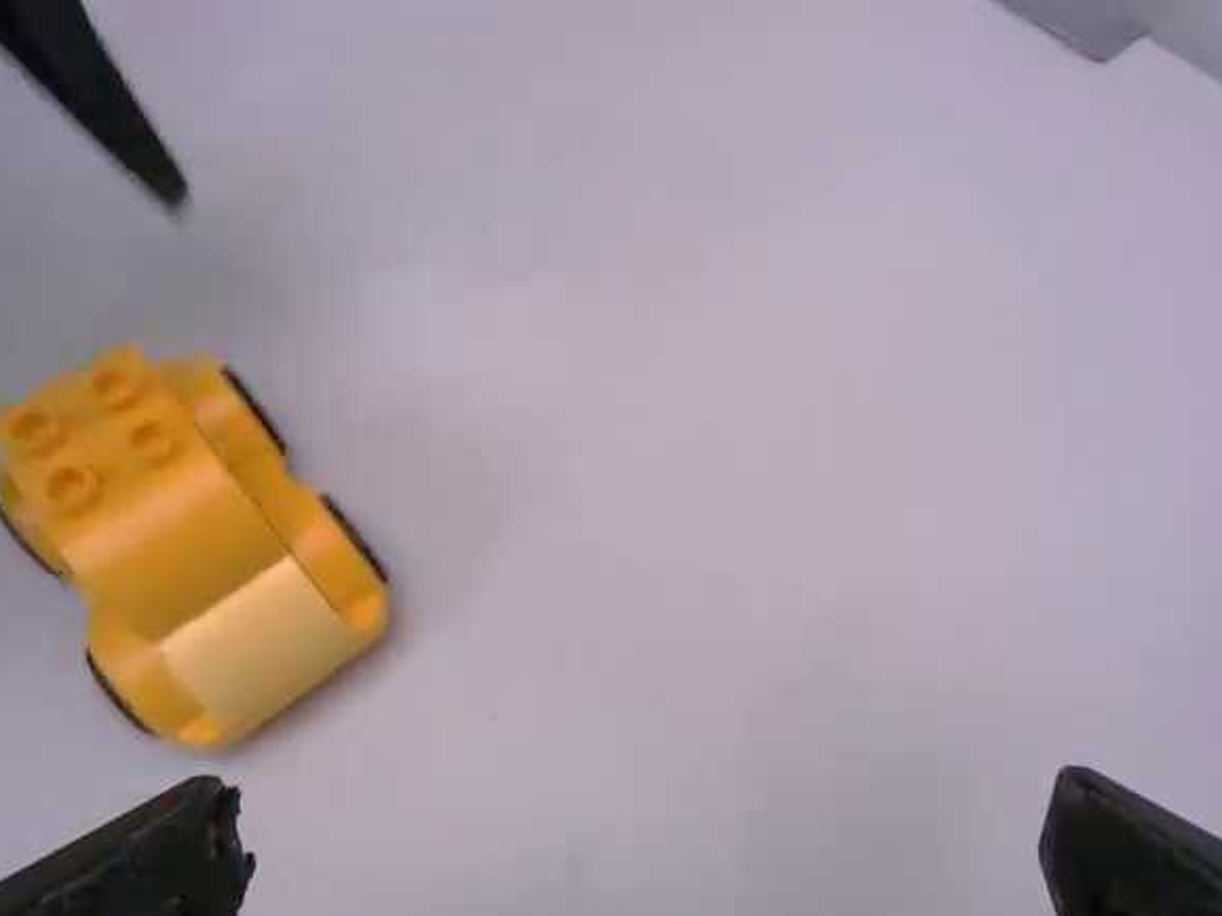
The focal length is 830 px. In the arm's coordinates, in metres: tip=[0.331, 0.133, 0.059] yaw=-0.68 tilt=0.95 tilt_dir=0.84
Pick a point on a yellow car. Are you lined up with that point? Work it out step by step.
Yellow car: pixel (226, 581)
Where the gripper would land if it went straight down: (614, 885)
Offset right in the image ≈ -0.082 m
Offset up in the image ≈ 0.055 m
Image right, in the arm's axes = (cos(yaw), sin(yaw)) = (cos(-0.68), sin(-0.68)) = (0.778, -0.629)
Image up, in the arm's axes = (-sin(yaw), cos(yaw)) = (0.629, 0.778)
Move = offset right * image right + offset up * image up = -0.082 * (0.778, -0.629) + 0.055 * (0.629, 0.778) = (-0.029, 0.094) m
Goal = tip + move = (0.331, 0.133) + (-0.029, 0.094) = (0.302, 0.227) m
Length of the move = sqrt((-0.029)^2 + 0.094^2) = 0.098 m
Lined up (within 0.02 m)? 0.098 >= 0.02, so no
